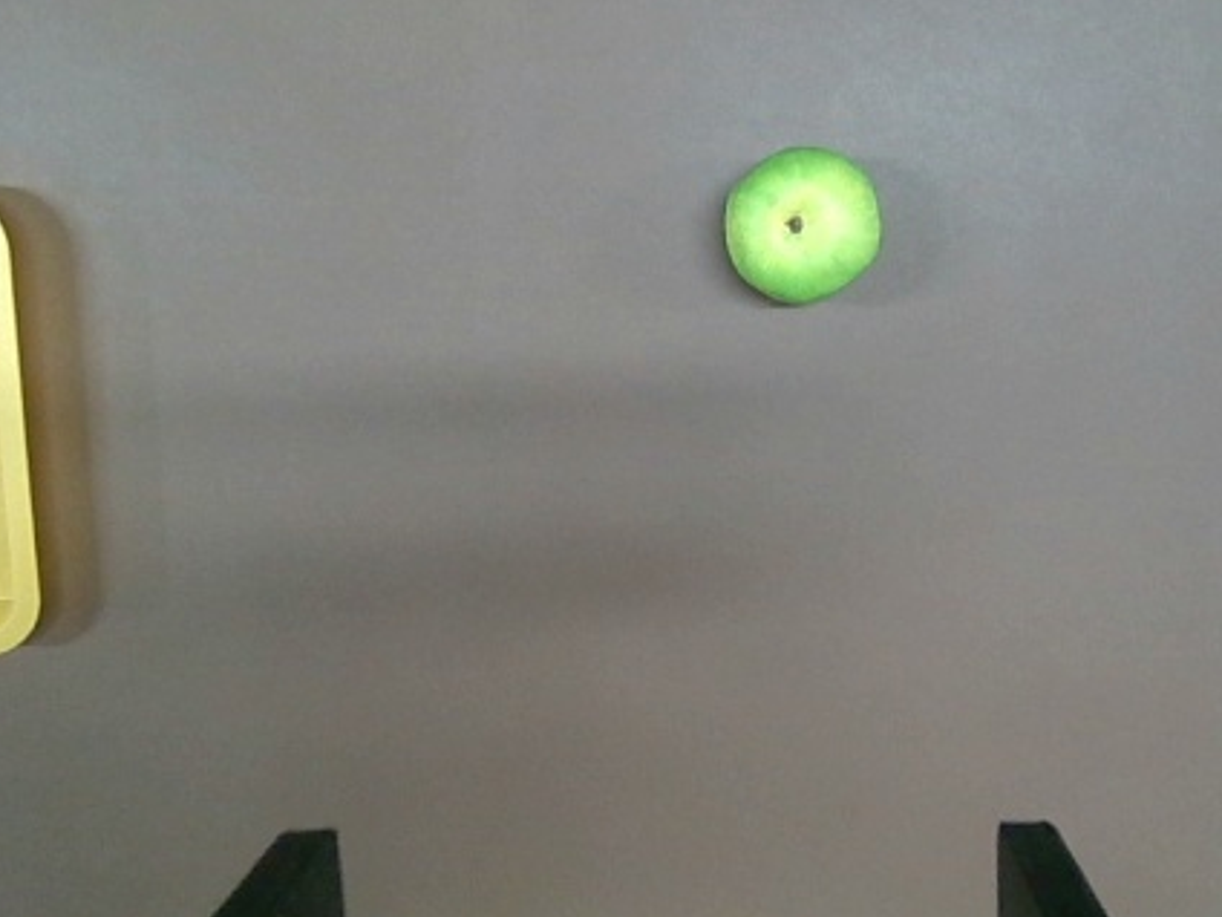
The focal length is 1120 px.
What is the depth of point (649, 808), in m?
0.668
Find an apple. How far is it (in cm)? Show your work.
Pixel: (805, 206)
Opposite edges: (804, 148), (804, 304)
Apparent span = 304 - 148 = 156 px
Physical span: about 7.5 cm
Depth = focal length * physical span / apparent span = 1120 * 7.5 / 156 = 53.8 cm
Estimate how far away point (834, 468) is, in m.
0.626
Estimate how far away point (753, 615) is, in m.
0.644
